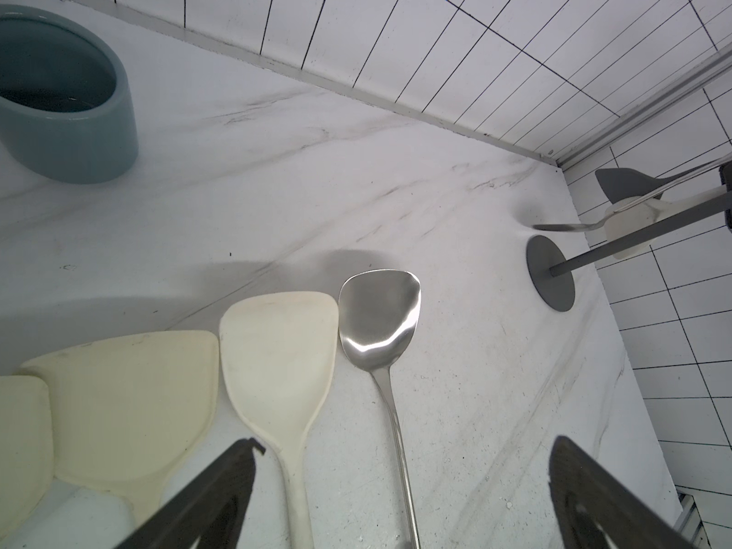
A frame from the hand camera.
Give the range difference of the spot at pixel (215,144) relative to the spot at pixel (304,320). No need to be exact.
Depth difference is 6 centimetres.
Give the range difference of the spot at pixel (449,70) relative to the spot at pixel (56,204). No need to be exact.
Depth difference is 22 centimetres.
Is the spot at pixel (126,250) nearer than 19 centimetres to the camera or not? Answer yes or no.
no
Give me the range from the camera to the spot at pixel (161,202). No need to be exact.
Depth: 27 centimetres.
Checking: how far is the spot at pixel (304,320) from the spot at pixel (449,70)? No need to be exact.
I'd say 42 centimetres.
